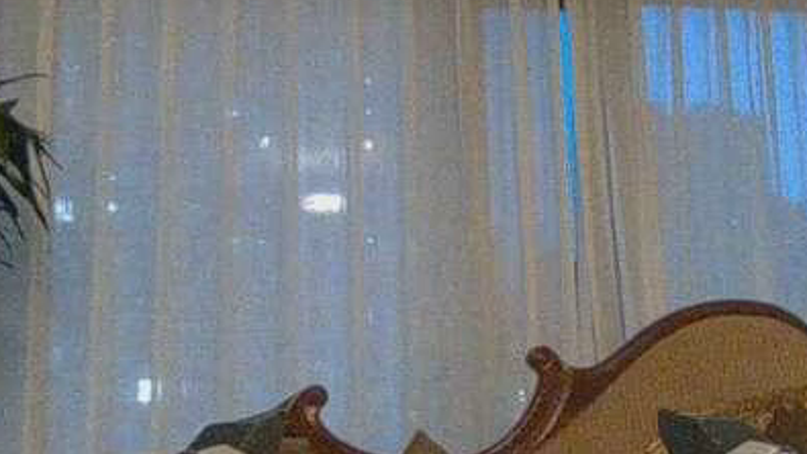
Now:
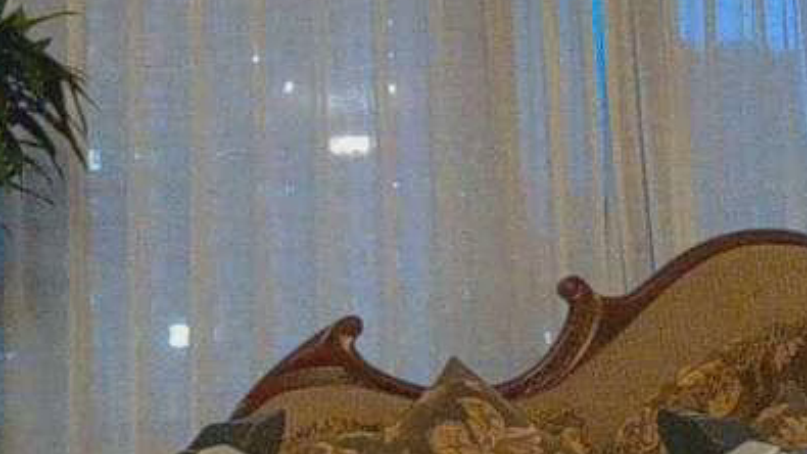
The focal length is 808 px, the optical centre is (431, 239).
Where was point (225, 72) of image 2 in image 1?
[196, 134]
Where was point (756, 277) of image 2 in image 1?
[726, 348]
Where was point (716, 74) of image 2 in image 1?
[684, 143]
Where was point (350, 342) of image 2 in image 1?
[315, 412]
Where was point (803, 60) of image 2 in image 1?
[770, 130]
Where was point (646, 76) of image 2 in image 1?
[616, 144]
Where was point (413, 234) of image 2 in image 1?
[383, 299]
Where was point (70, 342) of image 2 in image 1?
[26, 408]
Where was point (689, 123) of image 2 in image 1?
[659, 191]
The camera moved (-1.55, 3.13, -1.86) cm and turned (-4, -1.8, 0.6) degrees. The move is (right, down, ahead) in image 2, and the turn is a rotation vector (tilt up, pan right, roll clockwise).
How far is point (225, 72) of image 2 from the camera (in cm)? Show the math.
Same point in image 1: (196, 134)
Lens distortion: small
With the camera's turn undone = (196, 134) rotated by (4, 1.8, -0.6) degrees = (219, 80)
Parallax in y = 80 - 72 = 8 px, too small to triangulate
Depth by eye ≈ 258.7 cm
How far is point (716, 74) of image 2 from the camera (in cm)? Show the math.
Same point in image 1: (684, 143)
Lens distortion: small
With the camera's turn undone = (684, 143) rotated by (4, 1.8, -0.6) degrees = (714, 81)
Parallax in y = 81 - 74 = 7 px, too small to triangulate
Depth by eye ≈ 281.5 cm
